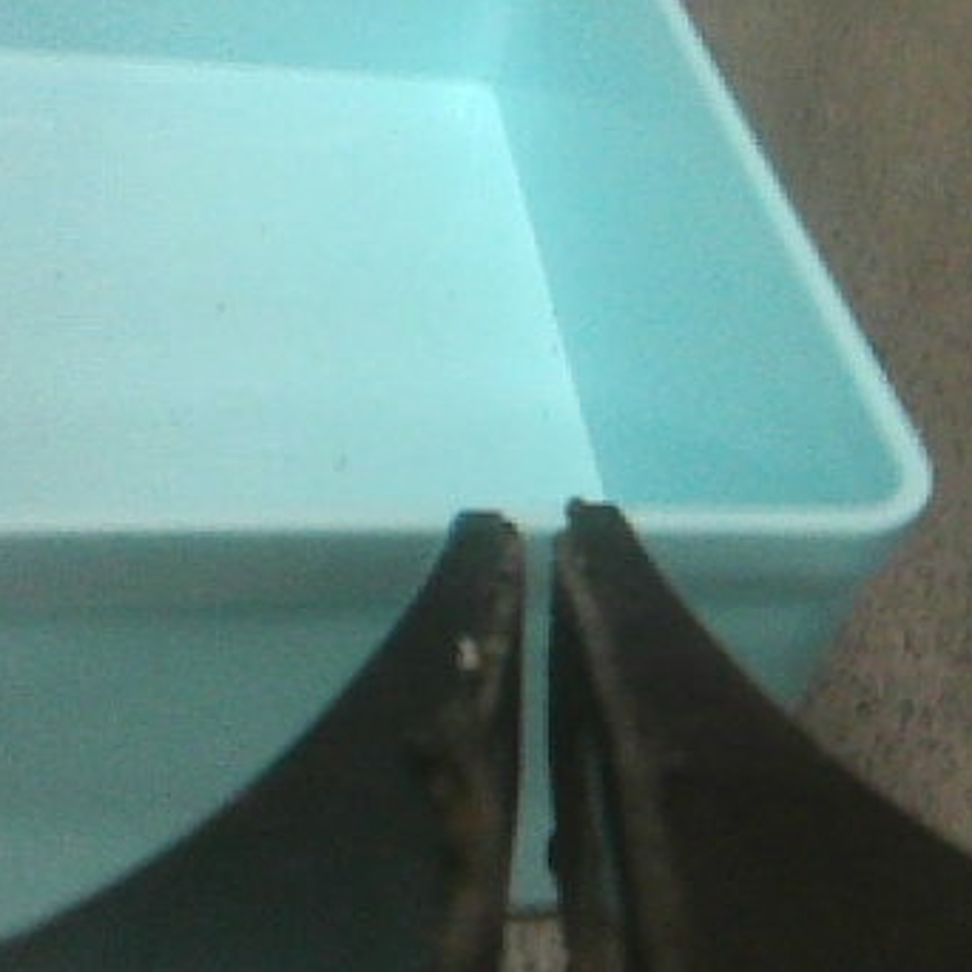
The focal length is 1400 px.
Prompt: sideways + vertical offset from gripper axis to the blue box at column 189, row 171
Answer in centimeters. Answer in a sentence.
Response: Aligning the claw with the blue box at column 189, row 171 in the gripper's own frame takes 9.7cm left and 4.2cm down.

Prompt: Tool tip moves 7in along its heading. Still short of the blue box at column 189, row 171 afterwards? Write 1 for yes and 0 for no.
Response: 1

